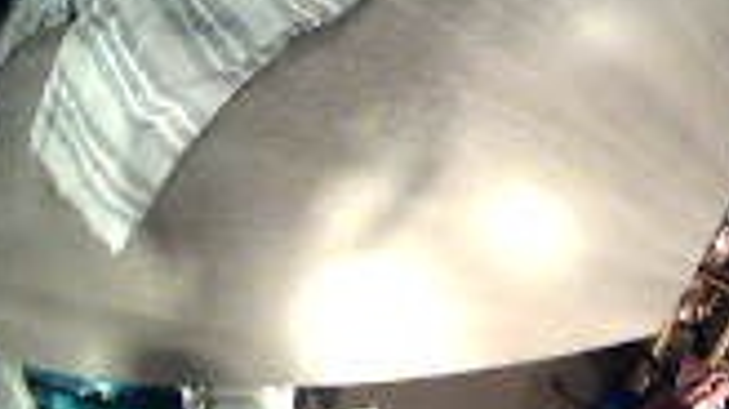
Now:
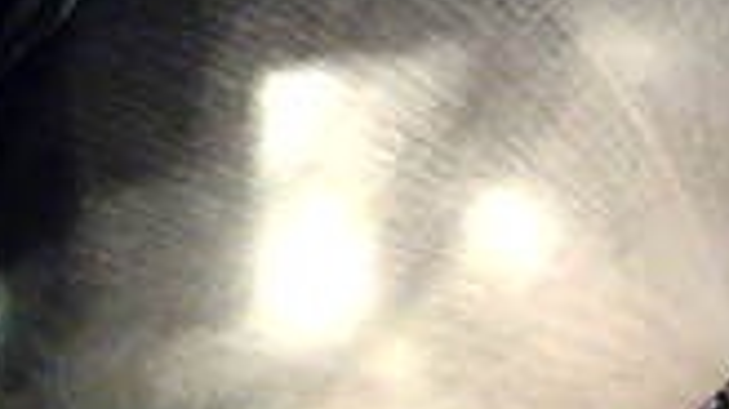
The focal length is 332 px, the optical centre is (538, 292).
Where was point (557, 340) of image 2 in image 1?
[456, 134]
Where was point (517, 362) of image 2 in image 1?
[437, 147]
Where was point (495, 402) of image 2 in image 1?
[436, 179]
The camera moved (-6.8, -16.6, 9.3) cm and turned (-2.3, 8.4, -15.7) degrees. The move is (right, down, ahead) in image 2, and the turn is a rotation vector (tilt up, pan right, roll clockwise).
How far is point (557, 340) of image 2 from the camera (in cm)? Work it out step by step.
Match in image 1: (456, 134)
Lens distortion: too large to triangulate
Depth ≈ 13.1 cm
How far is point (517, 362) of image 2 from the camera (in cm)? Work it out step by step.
Match in image 1: (437, 147)
Lens distortion: too large to triangulate
Depth ≈ 12.6 cm
